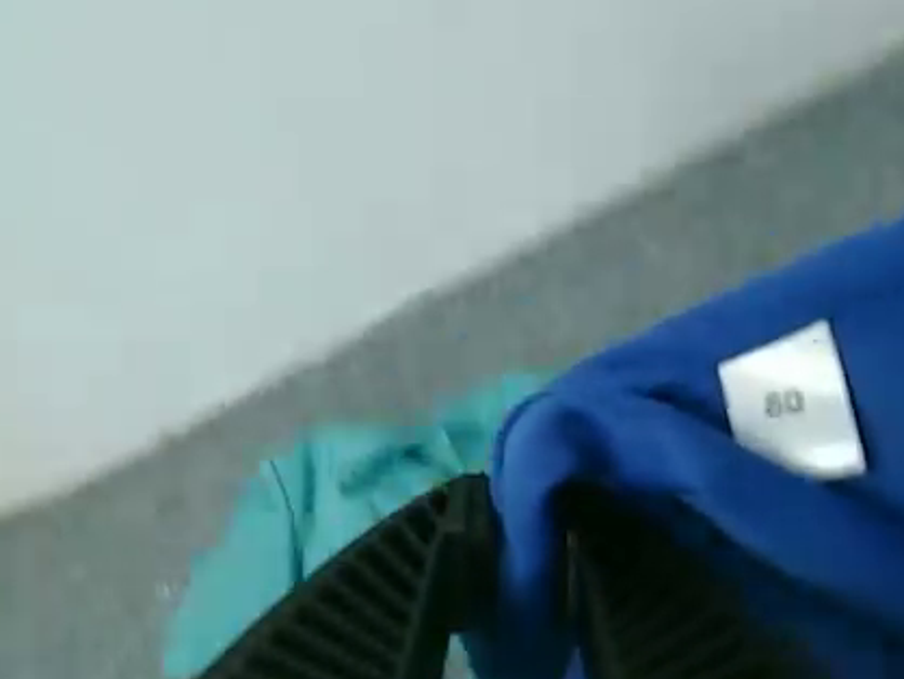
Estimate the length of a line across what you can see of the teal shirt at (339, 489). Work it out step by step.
Real size ≈ 21.5 cm
Edges: (171, 609), (503, 374)
Size in the image = sqrt((503 - 171)^2 + (609 - 374)^2) = 407 px
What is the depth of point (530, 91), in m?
0.524
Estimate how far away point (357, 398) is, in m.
0.564
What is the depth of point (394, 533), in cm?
11.8
